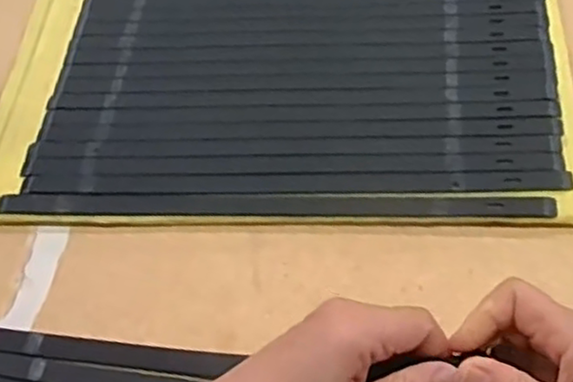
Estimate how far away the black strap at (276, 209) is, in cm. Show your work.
Edge pixels: (0, 206), (557, 209)
Real span ≈ 40.6 cm
Span in pixels = √((557 − 0)² + (209 − 206)²) = 557 px
Focal length ≈ 680 px
Distance = focal length × real span / span in pixels = 680 × 40.6 / 557 = 49.6 cm
